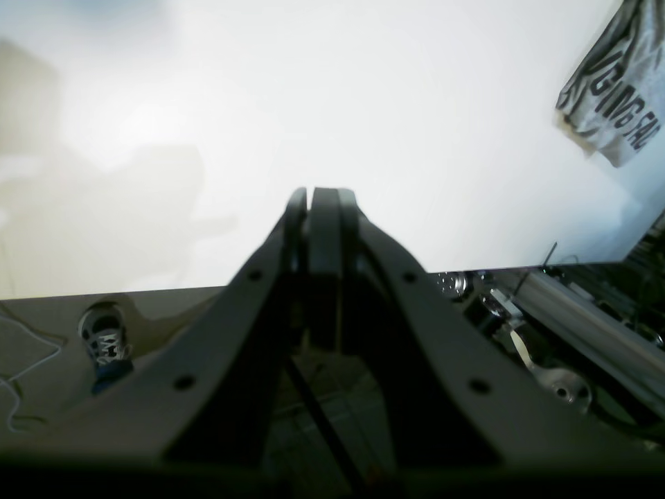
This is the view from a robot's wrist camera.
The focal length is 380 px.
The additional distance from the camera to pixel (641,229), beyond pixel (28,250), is 850 millimetres.
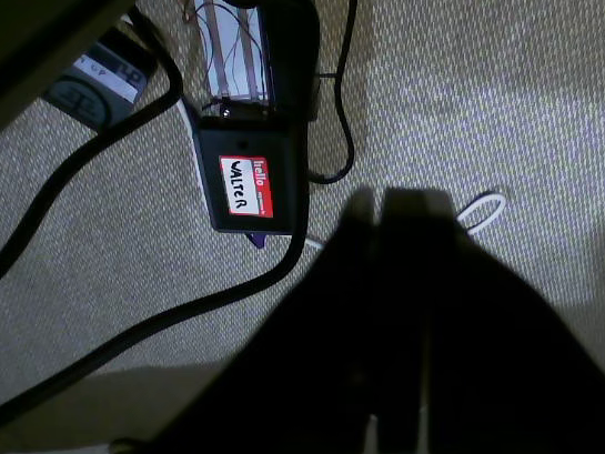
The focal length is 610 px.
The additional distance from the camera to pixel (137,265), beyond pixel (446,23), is 252 millimetres.
